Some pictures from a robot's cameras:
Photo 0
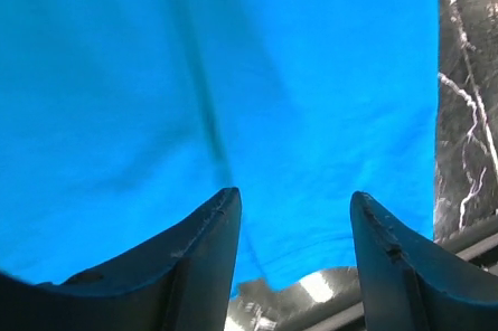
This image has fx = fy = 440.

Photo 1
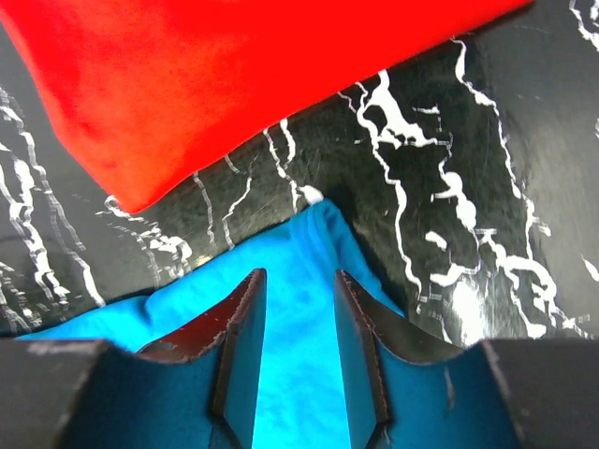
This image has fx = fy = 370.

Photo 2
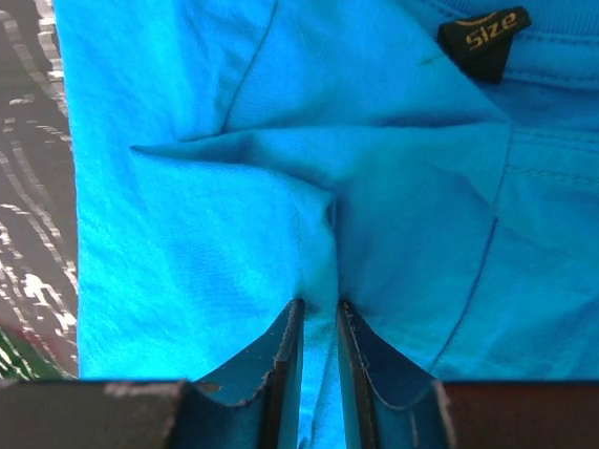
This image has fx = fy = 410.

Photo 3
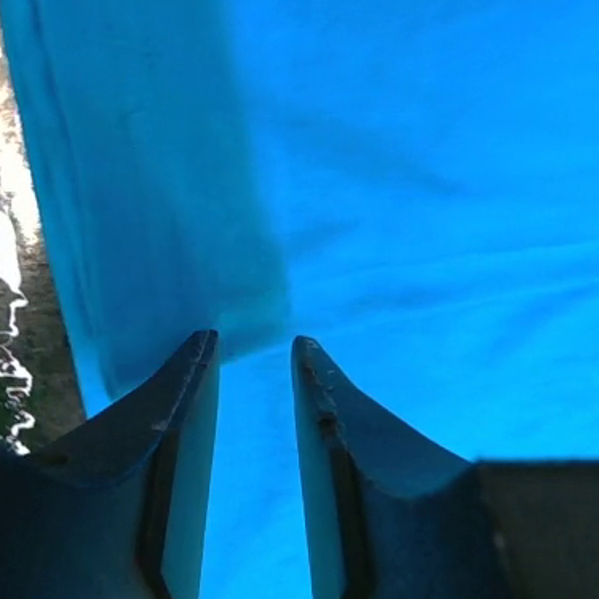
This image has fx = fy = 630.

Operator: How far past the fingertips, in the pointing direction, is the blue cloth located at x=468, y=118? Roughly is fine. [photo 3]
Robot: 4 centimetres.
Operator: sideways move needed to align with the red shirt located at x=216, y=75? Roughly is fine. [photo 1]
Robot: That's 4 centimetres to the left.
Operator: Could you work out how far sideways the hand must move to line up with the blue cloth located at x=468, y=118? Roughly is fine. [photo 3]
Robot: I'd say 5 centimetres to the right.
